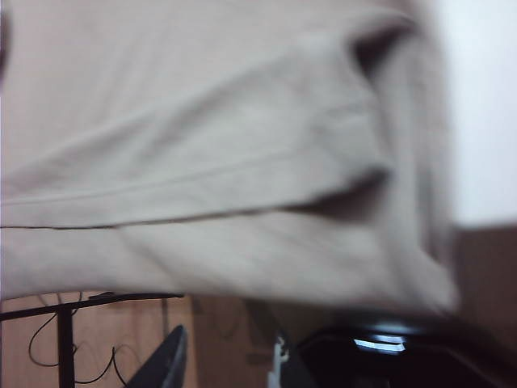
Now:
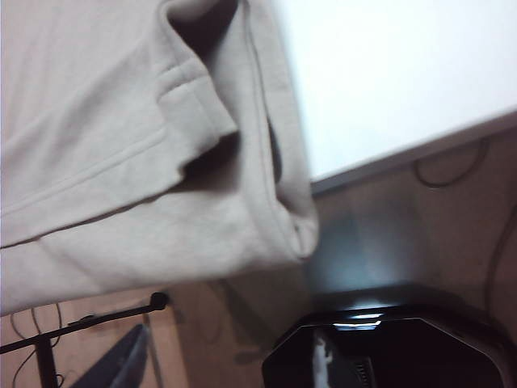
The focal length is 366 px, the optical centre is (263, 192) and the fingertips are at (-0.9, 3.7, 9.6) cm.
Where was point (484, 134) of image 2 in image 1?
out of view
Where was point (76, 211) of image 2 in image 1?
[166, 208]
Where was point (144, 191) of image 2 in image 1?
[250, 204]
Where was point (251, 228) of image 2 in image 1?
[381, 267]
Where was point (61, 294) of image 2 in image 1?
[131, 286]
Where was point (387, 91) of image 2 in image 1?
out of view
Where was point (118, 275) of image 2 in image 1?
[200, 279]
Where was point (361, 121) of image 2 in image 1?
out of view
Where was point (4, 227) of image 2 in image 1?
[80, 209]
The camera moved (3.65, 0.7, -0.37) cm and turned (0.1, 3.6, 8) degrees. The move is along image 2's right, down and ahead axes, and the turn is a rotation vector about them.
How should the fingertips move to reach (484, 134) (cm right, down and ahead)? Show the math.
In image 1: out of view, so can't triangulate
Depth by eye ≈ 10.2 cm
Right of the camera = (x − centre x) × depth ÷ focal length = (484 − 263) × 10.2 ÷ 366 = 6.2 cm
Down from the camera = (y − centre y) × depth ÷ focal length = (134 − 192) × 10.2 ÷ 366 = -1.6 cm
Offset = (right, down, depth) − fingertips = (6.2, -1.6, 10.2) − (-0.9, 3.7, 9.6) = (7.1, -5.3, 0.6) cm
Between the fingers? no
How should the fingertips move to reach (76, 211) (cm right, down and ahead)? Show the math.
In image 1: (166, 208)
Lens distortion: small
Corrected for the turn = (166, 208) rotated by (-0.1, -3.6, -8) degrees = (144, 224)
Parallax in x = 144 − 76 = 68 px
Pixels from centre = 144 − 263 = -119 px
Depth = (focal length × move right − pixels from centre × move ahead) ÷ parallax = (366 × 3.65 − (-119) × (-0.37)) ÷ 68 = (1335.9 − 44.03) ÷ 68 = 1291.87 ÷ 68 = 19.0 cm
Right of the camera = (x − centre x) × depth ÷ focal length = (76 − 263) × 19.0 ÷ 366 = -9.7 cm
Down from the camera = (y − centre y) × depth ÷ focal length = (211 − 192) × 19.0 ÷ 366 = 1.0 cm
Offset = (right, down, depth) − fingertips = (-9.7, 1.0, 19.0) − (-0.9, 3.7, 9.6) = (-8.8, -2.7, 9.4) cm
Between the fingers? no
